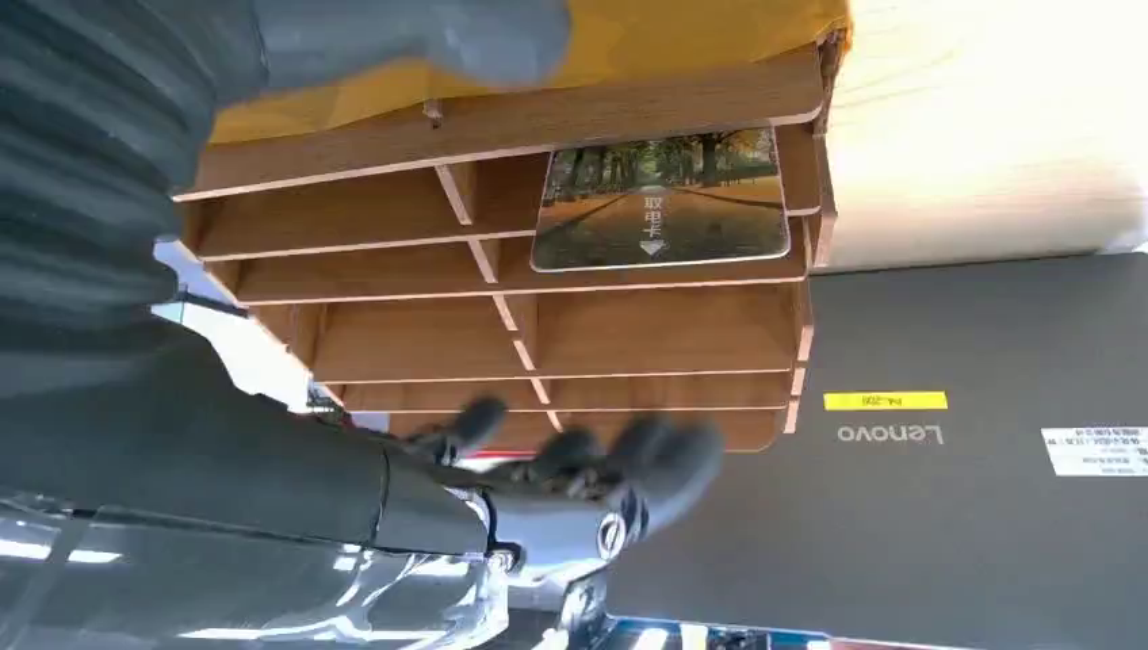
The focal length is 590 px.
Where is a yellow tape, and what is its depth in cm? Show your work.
Pixel: (914, 400)
Edge pixels: (825, 402), (946, 400)
Size in pixels = sqrt((946 - 825)^2 + (402 - 400)^2) = 121 px
Real size: about 7.4 cm
Depth = focal length * real size / size in pixels = 590 * 7.4 / 121 = 36.1 cm
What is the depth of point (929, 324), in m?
0.402
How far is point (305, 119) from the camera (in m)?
0.164
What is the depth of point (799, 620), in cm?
33.3
